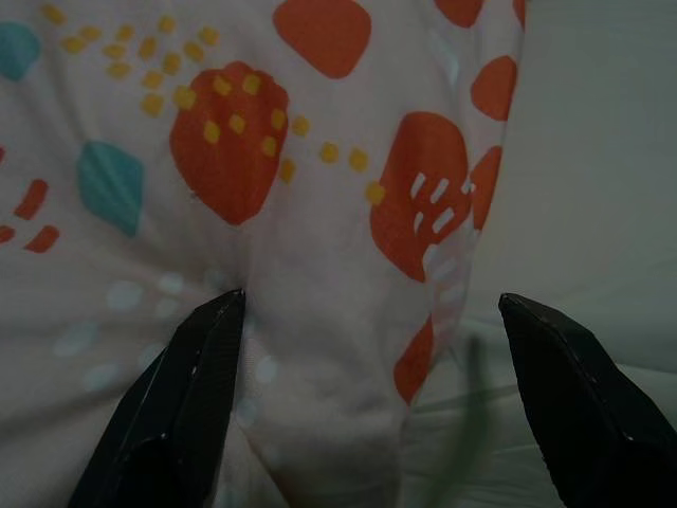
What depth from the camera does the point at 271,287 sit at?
0.098 m

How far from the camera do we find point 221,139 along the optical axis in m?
0.097

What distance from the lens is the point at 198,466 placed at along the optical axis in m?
0.075

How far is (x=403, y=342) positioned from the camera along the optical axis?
0.343 feet

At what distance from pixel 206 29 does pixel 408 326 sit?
0.085 m

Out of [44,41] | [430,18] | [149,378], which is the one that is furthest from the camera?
[430,18]

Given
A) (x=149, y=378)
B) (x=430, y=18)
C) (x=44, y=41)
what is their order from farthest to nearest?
(x=430, y=18), (x=44, y=41), (x=149, y=378)

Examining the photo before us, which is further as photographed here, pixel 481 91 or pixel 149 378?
pixel 481 91

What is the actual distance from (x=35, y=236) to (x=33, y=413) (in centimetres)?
3.7

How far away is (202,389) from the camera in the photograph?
7.9 cm

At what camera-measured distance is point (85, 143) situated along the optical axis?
0.311 ft

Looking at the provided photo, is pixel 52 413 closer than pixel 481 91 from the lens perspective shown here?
Yes

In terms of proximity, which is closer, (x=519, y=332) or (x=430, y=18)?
(x=519, y=332)

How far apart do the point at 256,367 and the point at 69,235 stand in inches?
2.01

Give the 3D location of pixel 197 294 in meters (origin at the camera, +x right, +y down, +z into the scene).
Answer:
(-0.034, 0.010, 0.106)

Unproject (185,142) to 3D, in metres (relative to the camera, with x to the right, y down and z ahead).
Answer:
(-0.034, -0.024, 0.097)

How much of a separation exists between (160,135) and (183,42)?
0.077 ft

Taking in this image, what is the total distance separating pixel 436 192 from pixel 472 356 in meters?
0.076

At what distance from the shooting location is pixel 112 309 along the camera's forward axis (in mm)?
97

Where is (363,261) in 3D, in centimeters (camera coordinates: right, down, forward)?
(0.6, 0.2, 9.6)

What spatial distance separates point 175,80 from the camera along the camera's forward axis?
99 mm

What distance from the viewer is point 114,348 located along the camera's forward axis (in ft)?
0.312

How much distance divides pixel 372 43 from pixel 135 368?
9.2cm
